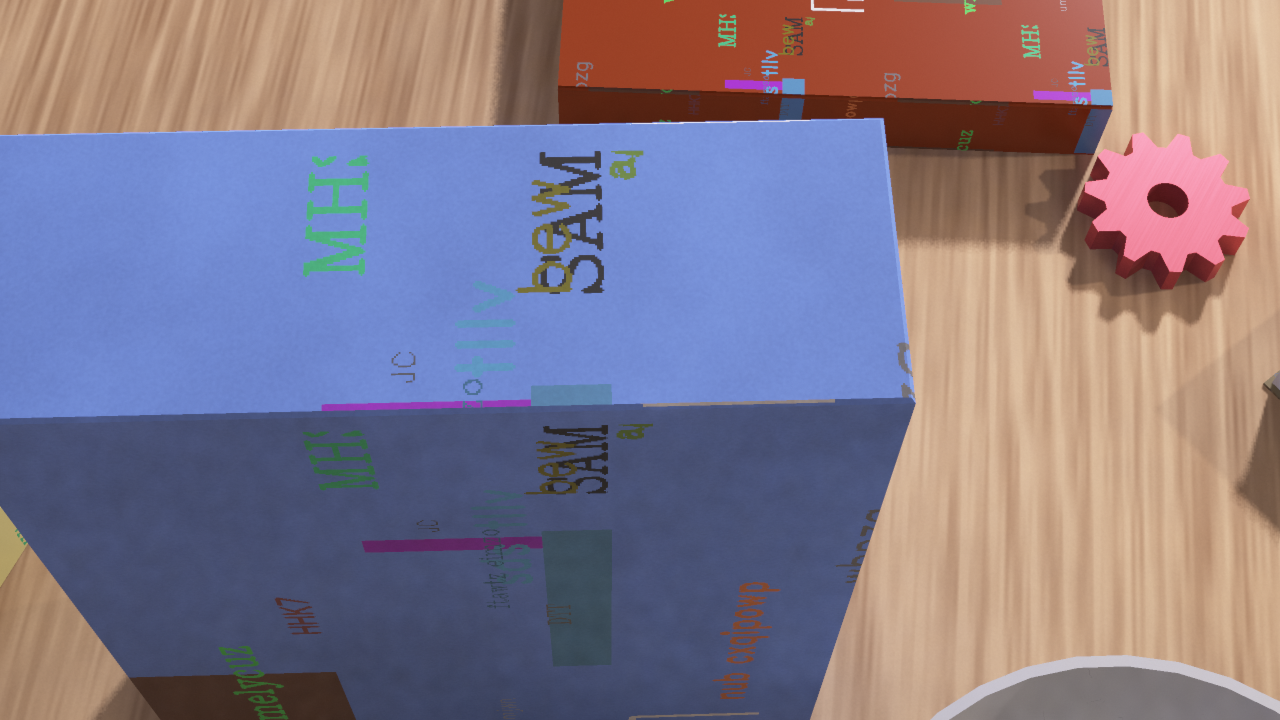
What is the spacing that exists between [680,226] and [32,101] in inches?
13.84

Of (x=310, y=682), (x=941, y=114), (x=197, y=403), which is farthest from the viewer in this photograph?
(x=941, y=114)

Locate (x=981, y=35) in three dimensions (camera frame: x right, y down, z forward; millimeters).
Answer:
(110, -104, 593)

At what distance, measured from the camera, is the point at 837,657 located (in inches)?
20.60

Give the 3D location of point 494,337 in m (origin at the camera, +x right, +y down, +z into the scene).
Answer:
(-0.025, -0.004, 0.319)

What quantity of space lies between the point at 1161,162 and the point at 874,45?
99 millimetres

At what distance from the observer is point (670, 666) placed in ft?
1.44

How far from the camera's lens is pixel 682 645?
1.395 ft

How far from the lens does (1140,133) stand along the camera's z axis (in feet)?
1.95

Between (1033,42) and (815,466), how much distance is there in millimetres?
297

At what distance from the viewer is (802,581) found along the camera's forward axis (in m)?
0.39

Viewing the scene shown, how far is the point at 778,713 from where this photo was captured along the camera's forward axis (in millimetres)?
476

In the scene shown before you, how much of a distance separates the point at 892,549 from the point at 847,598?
0.14 metres

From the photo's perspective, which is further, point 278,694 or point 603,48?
point 603,48

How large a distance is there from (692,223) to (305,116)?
306 millimetres

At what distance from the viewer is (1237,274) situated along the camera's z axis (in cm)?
58.3

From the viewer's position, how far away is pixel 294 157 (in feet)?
1.10

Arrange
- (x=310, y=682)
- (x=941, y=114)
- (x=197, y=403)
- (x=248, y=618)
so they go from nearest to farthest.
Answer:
(x=197, y=403) → (x=248, y=618) → (x=310, y=682) → (x=941, y=114)

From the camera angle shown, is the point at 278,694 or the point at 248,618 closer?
the point at 248,618

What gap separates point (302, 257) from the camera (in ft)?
1.07

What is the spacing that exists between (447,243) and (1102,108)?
1.038 ft

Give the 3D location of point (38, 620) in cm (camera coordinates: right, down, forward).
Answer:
(-17.1, 7.4, 52.5)

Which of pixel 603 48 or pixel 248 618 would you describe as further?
pixel 603 48
